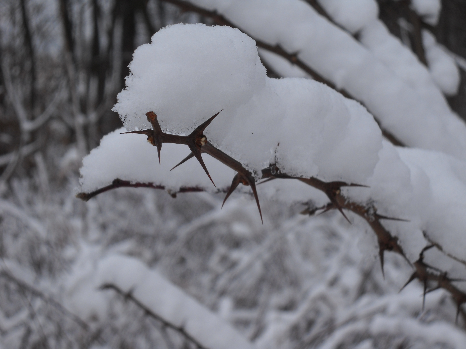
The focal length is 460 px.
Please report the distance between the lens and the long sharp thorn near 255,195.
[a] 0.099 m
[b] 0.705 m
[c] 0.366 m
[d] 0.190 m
[d] 0.190 m

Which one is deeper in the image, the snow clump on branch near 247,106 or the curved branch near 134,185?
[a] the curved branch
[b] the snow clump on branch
[a] the curved branch

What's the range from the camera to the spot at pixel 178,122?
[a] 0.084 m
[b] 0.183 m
[b] 0.183 m

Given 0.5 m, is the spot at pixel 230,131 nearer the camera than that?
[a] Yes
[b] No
[a] Yes

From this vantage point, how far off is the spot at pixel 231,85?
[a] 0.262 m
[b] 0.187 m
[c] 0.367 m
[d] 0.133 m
[b] 0.187 m

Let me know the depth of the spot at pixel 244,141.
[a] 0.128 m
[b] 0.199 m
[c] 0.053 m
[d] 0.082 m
[b] 0.199 m

